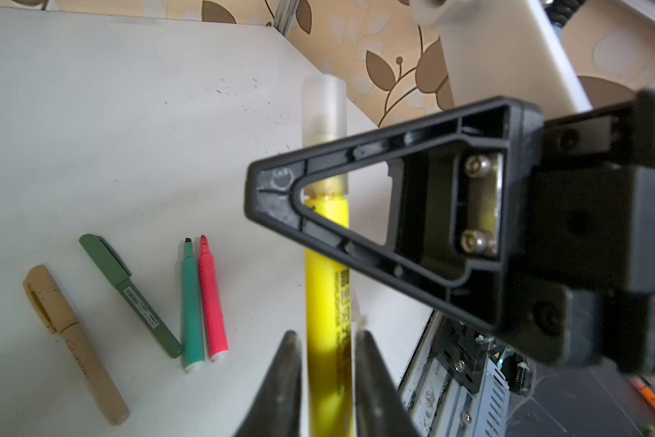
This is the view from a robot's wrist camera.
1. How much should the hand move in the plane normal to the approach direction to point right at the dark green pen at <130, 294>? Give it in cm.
17.5 centimetres to the left and 10.0 centimetres down
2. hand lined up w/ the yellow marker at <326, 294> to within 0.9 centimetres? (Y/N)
N
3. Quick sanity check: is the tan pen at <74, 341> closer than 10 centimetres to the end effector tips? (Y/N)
N
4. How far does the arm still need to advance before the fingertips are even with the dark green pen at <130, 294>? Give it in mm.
116 millimetres
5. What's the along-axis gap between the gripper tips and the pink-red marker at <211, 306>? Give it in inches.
5.0 inches
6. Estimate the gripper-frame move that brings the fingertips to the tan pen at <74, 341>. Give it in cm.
19.4 centimetres to the left, 10.5 centimetres down and 7.7 centimetres forward
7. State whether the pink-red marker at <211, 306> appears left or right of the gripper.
left
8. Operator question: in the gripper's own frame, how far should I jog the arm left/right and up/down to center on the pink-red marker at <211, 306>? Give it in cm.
11.2 centimetres to the left and 12.6 centimetres down
